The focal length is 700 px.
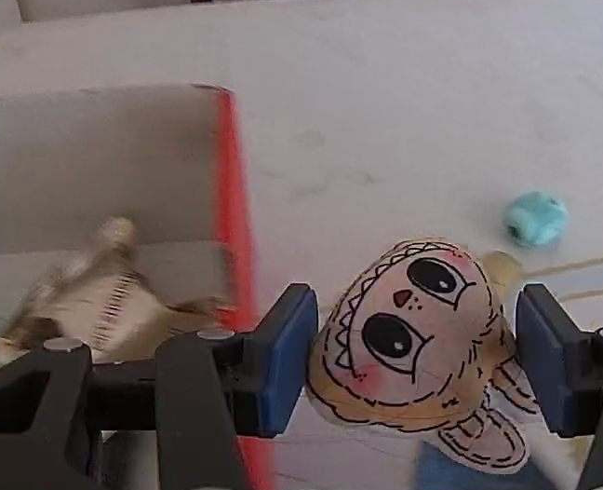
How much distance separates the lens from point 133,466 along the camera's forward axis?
312 millimetres

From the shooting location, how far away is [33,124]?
332 mm

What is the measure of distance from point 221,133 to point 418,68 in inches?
9.80

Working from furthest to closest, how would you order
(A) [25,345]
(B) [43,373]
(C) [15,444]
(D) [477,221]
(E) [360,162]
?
1. (E) [360,162]
2. (D) [477,221]
3. (A) [25,345]
4. (B) [43,373]
5. (C) [15,444]

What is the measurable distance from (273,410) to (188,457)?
38 mm

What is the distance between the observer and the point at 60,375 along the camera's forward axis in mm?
96

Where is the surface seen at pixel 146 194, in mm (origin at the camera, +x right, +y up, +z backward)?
(-84, 25, -370)

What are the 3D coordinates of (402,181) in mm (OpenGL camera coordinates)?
(63, 40, -433)

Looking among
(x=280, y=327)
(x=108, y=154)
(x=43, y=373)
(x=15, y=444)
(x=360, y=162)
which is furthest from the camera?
(x=360, y=162)

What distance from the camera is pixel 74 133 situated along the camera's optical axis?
0.34 m

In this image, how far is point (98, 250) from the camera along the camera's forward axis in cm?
35.5

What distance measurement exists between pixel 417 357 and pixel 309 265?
25.1 centimetres

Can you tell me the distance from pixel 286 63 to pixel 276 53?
0.052ft

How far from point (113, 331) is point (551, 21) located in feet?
1.43

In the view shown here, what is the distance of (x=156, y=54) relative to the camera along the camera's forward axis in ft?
1.71

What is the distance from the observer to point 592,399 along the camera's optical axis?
0.10 m

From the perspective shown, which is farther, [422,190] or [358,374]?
[422,190]

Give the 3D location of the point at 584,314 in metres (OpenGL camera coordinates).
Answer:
(0.154, -0.042, -0.363)

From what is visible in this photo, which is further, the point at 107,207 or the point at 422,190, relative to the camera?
the point at 422,190

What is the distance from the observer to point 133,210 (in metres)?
0.38

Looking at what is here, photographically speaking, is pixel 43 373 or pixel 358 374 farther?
pixel 358 374

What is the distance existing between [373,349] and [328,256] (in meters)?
0.25

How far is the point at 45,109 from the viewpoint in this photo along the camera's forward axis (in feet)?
1.07
